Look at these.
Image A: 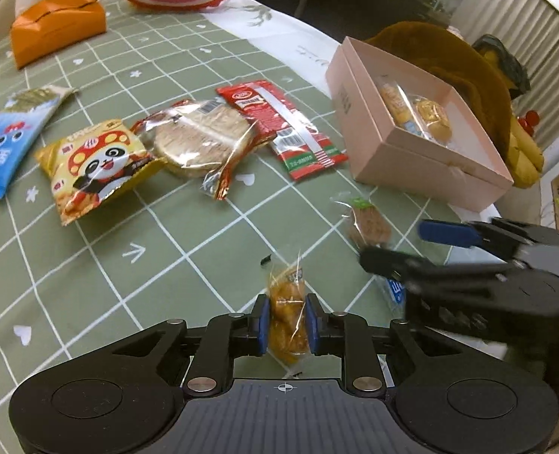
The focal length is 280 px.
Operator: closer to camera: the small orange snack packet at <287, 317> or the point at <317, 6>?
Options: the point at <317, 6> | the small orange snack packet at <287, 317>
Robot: the small orange snack packet at <287, 317>
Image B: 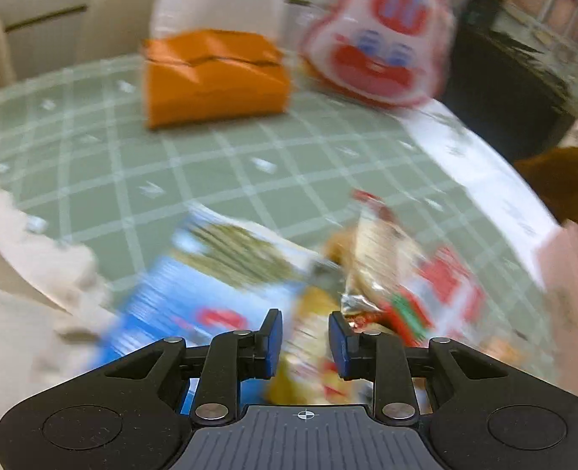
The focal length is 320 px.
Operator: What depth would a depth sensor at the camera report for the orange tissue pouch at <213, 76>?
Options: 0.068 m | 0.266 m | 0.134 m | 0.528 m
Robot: 0.266 m
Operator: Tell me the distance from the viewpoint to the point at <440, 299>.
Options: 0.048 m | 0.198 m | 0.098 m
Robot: 0.198 m
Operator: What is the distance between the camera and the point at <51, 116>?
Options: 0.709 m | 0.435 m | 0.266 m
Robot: 0.266 m
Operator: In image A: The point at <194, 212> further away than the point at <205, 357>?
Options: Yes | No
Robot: Yes
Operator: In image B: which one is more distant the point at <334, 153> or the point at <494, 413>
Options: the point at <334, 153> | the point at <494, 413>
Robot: the point at <334, 153>
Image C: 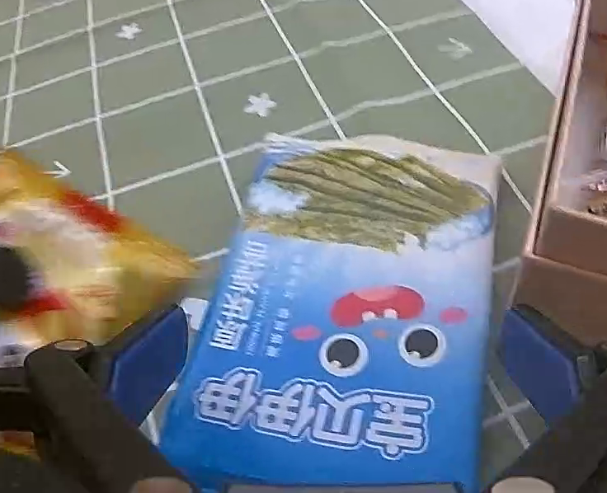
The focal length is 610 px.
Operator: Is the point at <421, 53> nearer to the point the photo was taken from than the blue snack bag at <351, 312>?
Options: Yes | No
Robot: No
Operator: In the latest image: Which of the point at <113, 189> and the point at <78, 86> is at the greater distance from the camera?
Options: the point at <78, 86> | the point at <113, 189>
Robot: the point at <78, 86>
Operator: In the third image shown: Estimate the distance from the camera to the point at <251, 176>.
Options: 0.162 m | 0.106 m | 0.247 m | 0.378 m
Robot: 0.247 m
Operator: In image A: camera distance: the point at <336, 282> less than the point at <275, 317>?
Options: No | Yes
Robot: No
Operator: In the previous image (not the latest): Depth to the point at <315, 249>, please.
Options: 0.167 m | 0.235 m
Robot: 0.235 m
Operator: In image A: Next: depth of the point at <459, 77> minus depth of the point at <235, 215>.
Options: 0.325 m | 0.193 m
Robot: 0.325 m
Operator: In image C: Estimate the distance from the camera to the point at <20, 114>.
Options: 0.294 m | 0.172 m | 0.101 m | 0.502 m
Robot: 0.294 m
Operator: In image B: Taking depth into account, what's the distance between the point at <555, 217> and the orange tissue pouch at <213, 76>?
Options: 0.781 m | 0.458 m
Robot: 0.781 m
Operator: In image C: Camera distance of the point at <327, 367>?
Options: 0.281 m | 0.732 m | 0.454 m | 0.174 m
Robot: 0.174 m
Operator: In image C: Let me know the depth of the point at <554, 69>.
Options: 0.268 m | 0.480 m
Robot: 0.268 m
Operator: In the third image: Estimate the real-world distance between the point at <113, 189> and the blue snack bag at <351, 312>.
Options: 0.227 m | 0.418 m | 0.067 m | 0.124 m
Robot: 0.124 m
